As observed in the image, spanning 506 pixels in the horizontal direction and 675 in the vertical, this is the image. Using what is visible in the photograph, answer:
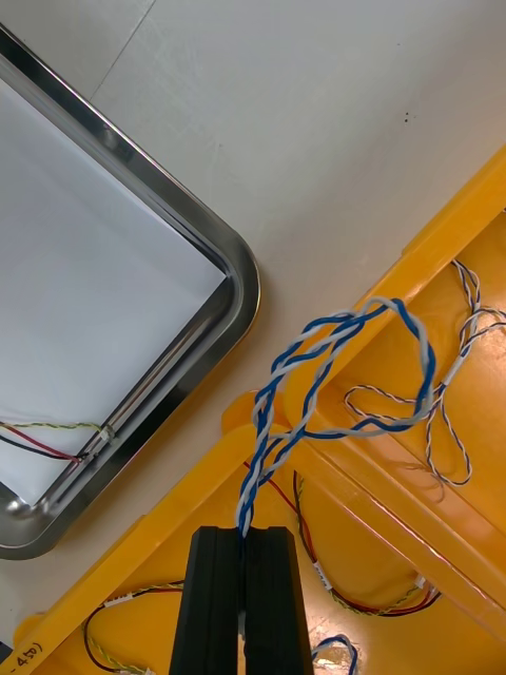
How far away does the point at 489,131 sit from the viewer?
224mm

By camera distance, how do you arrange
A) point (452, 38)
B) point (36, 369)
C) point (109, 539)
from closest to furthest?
point (452, 38) → point (36, 369) → point (109, 539)

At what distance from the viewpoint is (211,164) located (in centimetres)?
23.3

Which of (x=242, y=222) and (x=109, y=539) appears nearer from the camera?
(x=242, y=222)

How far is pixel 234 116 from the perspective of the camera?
227mm

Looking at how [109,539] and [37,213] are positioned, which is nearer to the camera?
[37,213]

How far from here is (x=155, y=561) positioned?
11.62 inches

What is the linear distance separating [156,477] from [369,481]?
0.479 ft

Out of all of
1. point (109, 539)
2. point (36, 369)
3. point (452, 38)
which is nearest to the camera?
point (452, 38)

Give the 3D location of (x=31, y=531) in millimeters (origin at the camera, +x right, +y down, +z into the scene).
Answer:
(-138, 126, 267)

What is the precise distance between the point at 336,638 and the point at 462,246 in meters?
0.293

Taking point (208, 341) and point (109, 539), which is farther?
point (109, 539)

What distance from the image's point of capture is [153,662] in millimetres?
317

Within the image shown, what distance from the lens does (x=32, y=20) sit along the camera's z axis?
21.9 centimetres

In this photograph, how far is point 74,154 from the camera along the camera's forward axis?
0.763ft

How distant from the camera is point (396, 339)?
250 millimetres

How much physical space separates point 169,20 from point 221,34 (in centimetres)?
2.9

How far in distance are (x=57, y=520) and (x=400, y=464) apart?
0.218m

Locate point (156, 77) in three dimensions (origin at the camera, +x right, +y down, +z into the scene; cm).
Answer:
(-4.7, -14.1, 22.4)

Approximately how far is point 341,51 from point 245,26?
0.171 ft

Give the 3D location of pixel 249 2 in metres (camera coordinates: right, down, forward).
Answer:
(0.003, -0.174, 0.214)

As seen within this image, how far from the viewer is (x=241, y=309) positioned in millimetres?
219

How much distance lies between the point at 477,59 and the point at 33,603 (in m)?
0.460
